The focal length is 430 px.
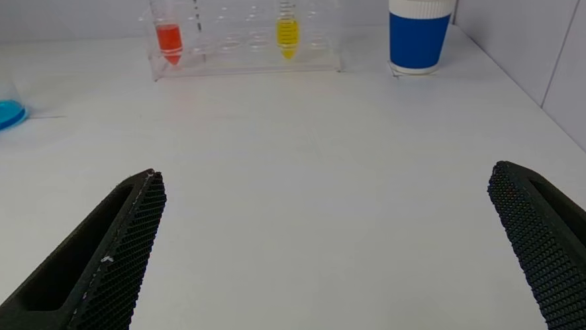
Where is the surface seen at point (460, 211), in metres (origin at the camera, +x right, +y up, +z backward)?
(0.127, -0.035, -0.323)

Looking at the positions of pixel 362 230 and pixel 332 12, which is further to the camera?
pixel 332 12

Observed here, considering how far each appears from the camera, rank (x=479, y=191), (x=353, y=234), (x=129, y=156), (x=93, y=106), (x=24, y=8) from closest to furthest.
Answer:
(x=353, y=234) → (x=479, y=191) → (x=129, y=156) → (x=93, y=106) → (x=24, y=8)

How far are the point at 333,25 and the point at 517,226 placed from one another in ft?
1.546

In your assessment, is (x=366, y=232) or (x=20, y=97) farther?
(x=20, y=97)

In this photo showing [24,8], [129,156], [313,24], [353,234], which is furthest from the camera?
[24,8]

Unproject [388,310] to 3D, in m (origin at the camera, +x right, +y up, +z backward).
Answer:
(0.057, -0.087, -0.252)

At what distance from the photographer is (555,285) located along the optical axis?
90 mm

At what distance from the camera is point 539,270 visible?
0.096 m

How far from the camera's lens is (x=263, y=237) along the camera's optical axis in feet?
1.009

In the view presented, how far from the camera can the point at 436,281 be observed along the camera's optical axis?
0.877ft

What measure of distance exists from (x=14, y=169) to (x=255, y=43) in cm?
30.6

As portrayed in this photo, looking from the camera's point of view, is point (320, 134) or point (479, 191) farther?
point (320, 134)

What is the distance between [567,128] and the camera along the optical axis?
0.407m

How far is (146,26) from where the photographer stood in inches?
20.75

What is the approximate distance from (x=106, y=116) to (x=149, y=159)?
0.112 meters

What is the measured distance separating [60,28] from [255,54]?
0.355 m

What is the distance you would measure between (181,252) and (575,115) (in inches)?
14.38

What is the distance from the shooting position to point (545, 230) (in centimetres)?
9.5

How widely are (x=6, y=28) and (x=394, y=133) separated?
63.6cm

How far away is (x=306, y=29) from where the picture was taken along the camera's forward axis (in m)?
0.538

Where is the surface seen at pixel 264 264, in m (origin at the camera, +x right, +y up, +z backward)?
(-0.019, -0.067, -0.286)

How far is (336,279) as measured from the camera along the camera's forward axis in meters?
0.273
